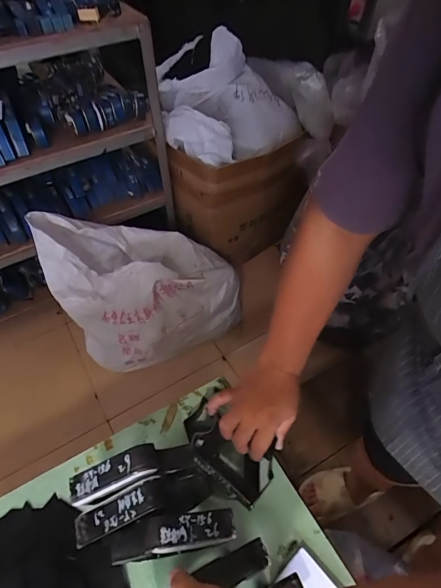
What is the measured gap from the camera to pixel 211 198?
52.03 inches

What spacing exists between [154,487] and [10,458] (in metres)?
1.056

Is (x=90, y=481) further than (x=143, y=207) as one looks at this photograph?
No

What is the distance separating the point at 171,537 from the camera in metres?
0.410

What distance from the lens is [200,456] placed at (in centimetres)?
49.3

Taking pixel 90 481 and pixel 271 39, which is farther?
pixel 271 39

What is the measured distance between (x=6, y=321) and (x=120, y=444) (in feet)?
3.609

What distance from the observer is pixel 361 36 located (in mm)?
1143

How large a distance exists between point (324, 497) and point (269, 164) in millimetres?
1077

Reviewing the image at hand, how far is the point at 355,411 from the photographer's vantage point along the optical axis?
1.212 metres

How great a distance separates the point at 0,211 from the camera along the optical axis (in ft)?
3.993

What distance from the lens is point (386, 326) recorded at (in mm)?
1295

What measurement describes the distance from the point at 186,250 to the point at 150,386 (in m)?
0.541

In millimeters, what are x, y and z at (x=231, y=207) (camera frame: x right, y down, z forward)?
(44, -333, 1402)

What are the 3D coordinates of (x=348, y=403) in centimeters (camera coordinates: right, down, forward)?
(43.4, 37.2, 123.3)

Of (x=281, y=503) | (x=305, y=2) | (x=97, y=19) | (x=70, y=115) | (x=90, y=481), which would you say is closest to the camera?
(x=90, y=481)

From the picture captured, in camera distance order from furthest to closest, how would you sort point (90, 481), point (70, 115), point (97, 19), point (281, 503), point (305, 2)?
point (305, 2), point (70, 115), point (97, 19), point (281, 503), point (90, 481)

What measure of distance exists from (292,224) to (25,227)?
0.864 metres

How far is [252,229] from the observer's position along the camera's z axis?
1.572 m

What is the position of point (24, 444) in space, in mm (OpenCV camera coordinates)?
(-674, 518, 1249)

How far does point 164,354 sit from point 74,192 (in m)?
0.663

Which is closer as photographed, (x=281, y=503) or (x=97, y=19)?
(x=281, y=503)

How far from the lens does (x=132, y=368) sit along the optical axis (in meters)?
1.399
